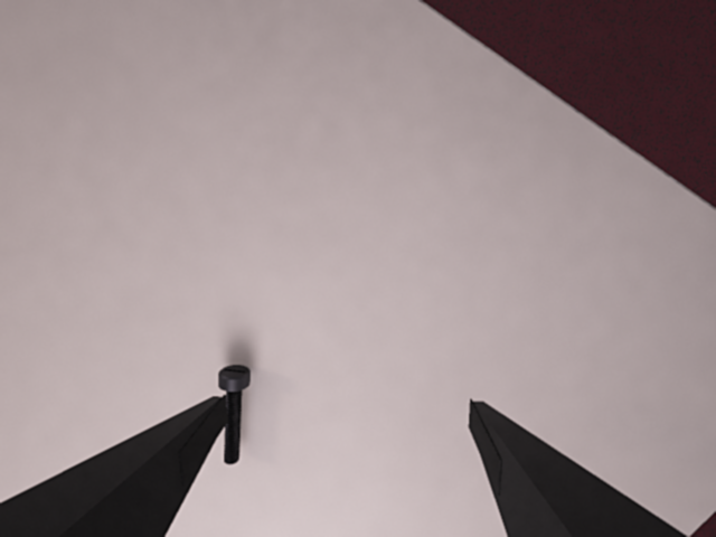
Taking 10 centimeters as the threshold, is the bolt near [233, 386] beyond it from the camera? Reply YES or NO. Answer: YES.
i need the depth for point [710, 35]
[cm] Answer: Its depth is about 97.3 centimeters.
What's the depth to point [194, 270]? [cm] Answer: I'd estimate 21.9 centimeters.
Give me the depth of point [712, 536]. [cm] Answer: I'd estimate 123.0 centimeters.
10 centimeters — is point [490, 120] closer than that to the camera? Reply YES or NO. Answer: NO.
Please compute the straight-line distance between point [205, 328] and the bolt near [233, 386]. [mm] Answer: 42 millimeters
